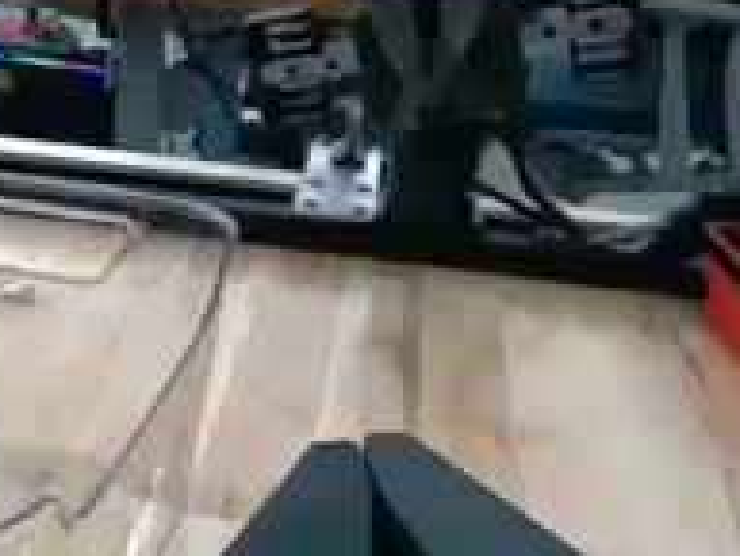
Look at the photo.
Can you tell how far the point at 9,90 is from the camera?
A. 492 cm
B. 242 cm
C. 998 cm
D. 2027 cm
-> B. 242 cm
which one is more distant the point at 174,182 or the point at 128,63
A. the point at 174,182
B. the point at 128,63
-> B. the point at 128,63
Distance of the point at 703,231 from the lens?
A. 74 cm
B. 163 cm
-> A. 74 cm
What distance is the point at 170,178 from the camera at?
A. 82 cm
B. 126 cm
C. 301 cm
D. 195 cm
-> A. 82 cm
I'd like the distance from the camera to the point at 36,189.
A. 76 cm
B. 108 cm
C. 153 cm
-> A. 76 cm
